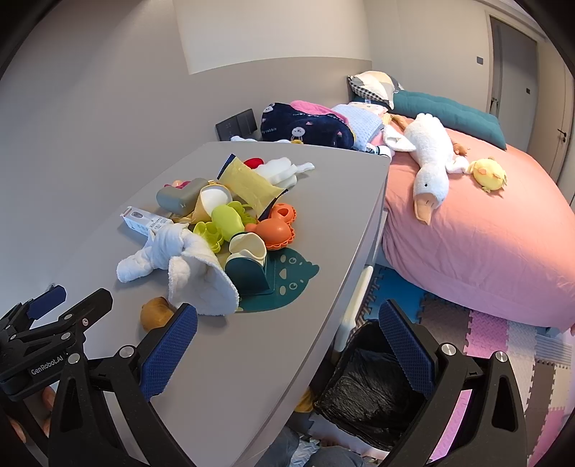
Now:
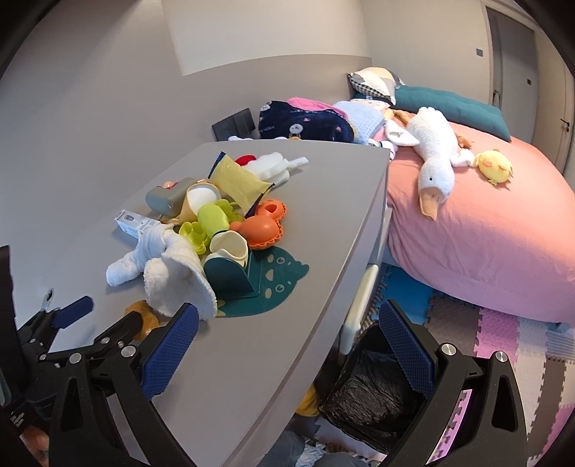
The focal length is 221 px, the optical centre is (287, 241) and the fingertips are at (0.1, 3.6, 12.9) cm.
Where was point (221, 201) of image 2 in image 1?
[234, 202]
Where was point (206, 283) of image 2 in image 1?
[229, 281]
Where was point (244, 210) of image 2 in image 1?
[257, 212]
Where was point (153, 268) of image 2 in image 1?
[177, 266]
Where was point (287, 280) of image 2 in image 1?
[300, 279]
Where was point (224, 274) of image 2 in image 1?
[245, 272]
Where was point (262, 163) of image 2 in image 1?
[272, 167]
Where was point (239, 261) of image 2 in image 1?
[259, 261]
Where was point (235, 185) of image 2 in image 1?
[250, 189]
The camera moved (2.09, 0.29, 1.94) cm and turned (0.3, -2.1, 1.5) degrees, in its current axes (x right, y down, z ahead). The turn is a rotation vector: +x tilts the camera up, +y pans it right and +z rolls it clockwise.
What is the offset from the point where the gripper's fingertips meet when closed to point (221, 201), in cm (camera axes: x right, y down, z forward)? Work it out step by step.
Same point in image 1: (234, 202)
Lens distortion: small
With the camera's turn undone = (234, 202) rotated by (-0.3, 2.1, -1.5) degrees = (242, 205)
Disparity in x = 242 − 221 = 21 px
Pixels from centre = 242 − 287 = -45 px
Depth = (focal length × move right − pixels from centre × move ahead) ÷ disparity = (221 × 2.09 − (-45) × 1.94) ÷ 21 = (461.89 − (-87.3)) ÷ 21 = 549.19 ÷ 21 = 26.2 cm
Right of the camera ≈ -8.2 cm
Down from the camera ≈ -5.0 cm
From the fingertips = (right, down, depth) − fingertips = (-8.2, -5.0, 26.2) − (0.1, 3.6, 12.9) = (-8.3, -8.6, 13.3) cm
Between the fingers? no
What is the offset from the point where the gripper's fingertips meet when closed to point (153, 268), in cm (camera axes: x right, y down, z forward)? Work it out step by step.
Same point in image 1: (177, 266)
Lens distortion: too large to triangulate
Depth ≈ 15.3 cm
Right of the camera ≈ -10.7 cm
Down from the camera ≈ 2.1 cm
From the fingertips = (right, down, depth) − fingertips = (-10.7, 2.1, 15.3) − (0.1, 3.6, 12.9) = (-10.8, -1.5, 2.4) cm
Between the fingers? no
